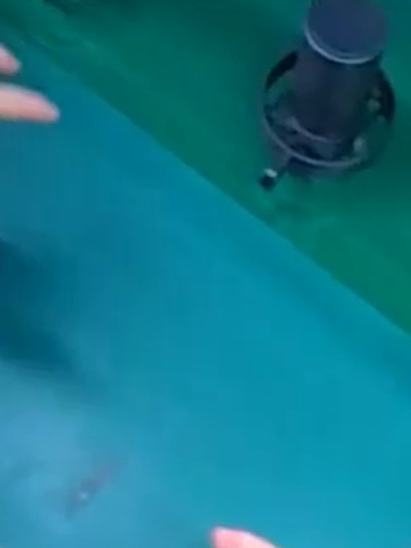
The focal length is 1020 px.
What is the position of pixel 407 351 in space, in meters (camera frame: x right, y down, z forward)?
(0.138, 0.052, 0.706)

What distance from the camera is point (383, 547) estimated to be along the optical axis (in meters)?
0.662

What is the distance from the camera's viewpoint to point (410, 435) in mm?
689

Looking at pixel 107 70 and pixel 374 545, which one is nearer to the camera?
pixel 374 545

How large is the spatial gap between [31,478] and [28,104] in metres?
0.255

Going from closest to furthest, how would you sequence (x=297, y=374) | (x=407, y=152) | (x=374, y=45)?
(x=374, y=45), (x=297, y=374), (x=407, y=152)

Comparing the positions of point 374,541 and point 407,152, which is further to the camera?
point 407,152

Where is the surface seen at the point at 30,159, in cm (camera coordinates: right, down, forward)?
(-12.9, -8.5, 75.8)

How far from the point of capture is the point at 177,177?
0.757m

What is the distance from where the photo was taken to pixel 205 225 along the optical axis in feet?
2.457

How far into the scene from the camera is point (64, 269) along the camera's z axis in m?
0.737

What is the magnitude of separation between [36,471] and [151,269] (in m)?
0.156

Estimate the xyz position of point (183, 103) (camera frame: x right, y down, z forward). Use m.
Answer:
(-0.017, -0.133, 0.792)

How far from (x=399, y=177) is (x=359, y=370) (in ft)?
0.579

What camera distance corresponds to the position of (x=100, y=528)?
674 millimetres

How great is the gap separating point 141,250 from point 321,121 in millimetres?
159

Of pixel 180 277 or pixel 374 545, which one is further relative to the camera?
pixel 180 277

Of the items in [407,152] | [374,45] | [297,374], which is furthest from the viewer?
[407,152]

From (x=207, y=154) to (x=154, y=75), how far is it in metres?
0.079

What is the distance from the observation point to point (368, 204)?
2.621 ft

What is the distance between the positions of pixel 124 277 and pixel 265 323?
0.106 metres

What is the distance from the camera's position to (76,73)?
0.817m

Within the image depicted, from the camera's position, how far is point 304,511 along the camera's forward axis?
2.212 feet
